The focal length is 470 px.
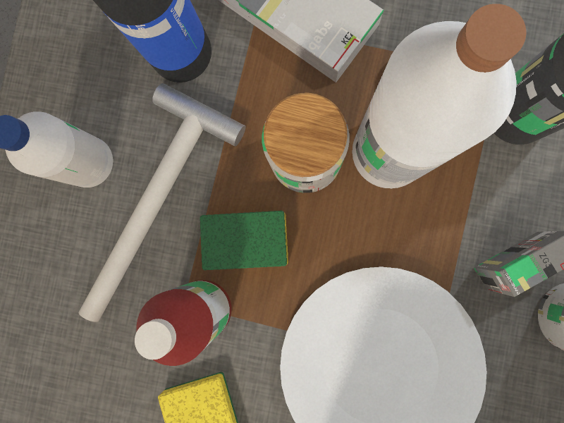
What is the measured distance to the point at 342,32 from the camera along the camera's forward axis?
521 millimetres

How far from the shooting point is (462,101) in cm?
27.7

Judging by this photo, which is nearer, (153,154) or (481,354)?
(481,354)

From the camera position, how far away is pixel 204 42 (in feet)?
1.737

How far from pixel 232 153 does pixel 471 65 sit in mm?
348

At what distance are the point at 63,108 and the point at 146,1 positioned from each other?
24.6 cm

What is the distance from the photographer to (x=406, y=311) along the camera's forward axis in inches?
20.83

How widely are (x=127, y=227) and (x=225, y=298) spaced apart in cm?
13.9

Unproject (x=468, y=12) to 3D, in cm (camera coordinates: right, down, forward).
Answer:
(22.1, -23.6, 55.3)

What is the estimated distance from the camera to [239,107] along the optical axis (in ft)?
1.841

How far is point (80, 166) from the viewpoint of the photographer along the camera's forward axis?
1.626 ft

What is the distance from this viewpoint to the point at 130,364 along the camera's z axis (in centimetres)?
54.9

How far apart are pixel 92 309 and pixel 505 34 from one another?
48.3 cm

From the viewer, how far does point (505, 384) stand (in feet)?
1.717

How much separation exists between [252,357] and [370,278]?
0.539ft

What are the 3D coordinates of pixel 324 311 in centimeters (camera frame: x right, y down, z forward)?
(4.8, 11.3, 52.8)

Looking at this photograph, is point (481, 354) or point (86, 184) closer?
point (481, 354)

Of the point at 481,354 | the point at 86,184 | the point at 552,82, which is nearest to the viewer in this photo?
the point at 552,82

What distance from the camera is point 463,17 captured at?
553mm

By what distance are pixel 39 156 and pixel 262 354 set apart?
0.316 metres

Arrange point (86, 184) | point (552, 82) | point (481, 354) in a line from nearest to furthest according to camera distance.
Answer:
point (552, 82) < point (481, 354) < point (86, 184)

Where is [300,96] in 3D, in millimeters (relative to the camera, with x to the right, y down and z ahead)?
(17, -106, 428)
